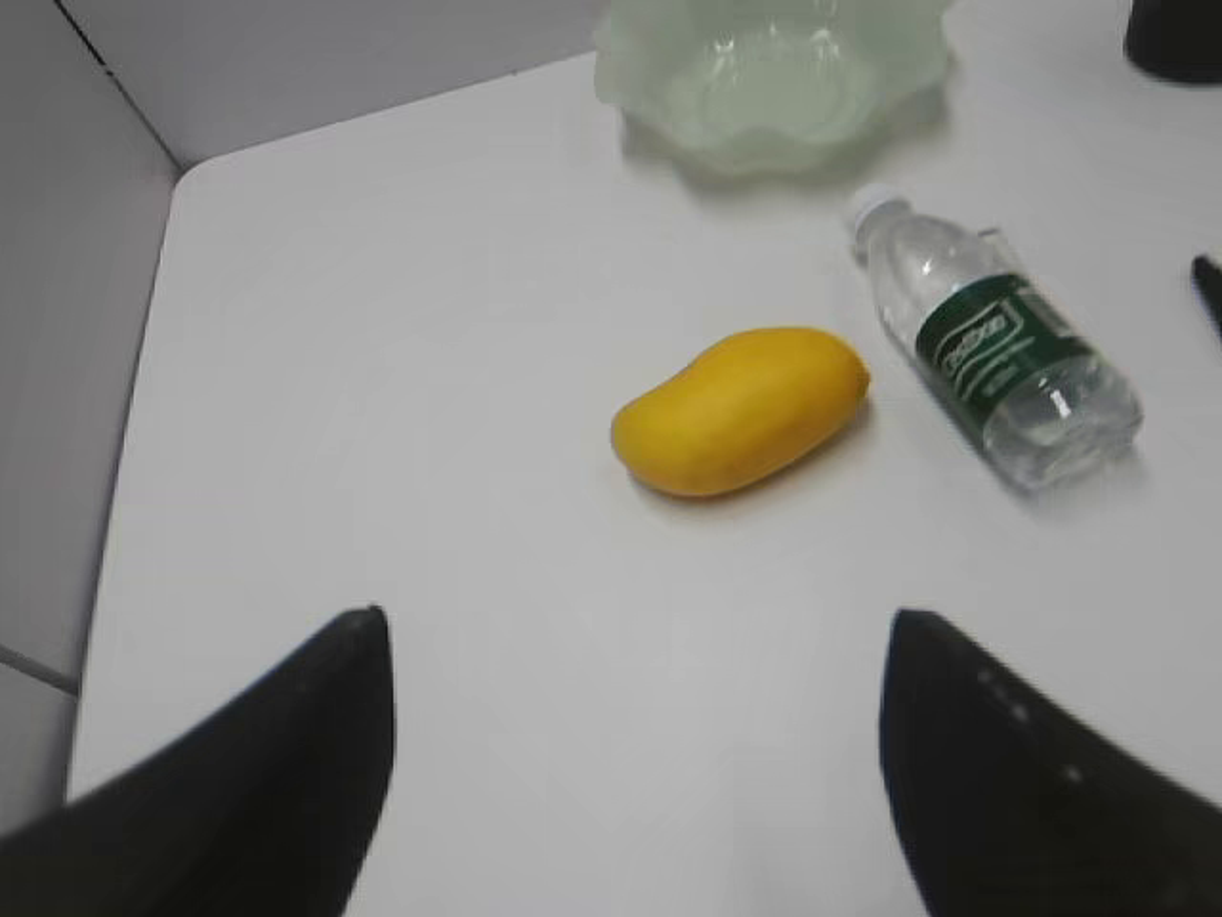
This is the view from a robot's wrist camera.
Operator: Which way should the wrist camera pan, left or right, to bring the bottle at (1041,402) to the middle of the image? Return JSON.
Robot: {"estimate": "right"}
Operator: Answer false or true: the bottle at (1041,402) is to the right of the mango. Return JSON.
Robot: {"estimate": "true"}
